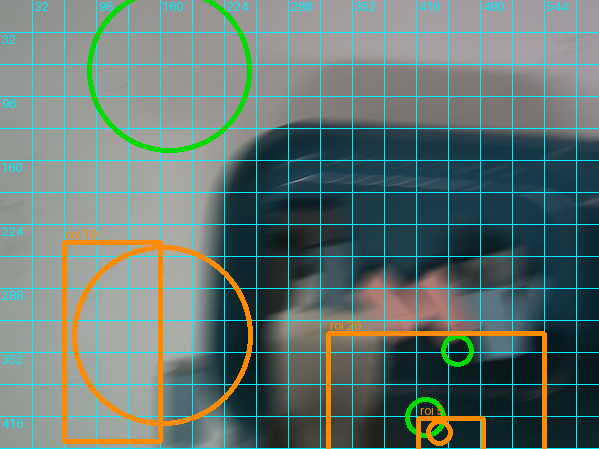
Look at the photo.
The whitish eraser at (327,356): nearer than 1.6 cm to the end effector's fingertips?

no

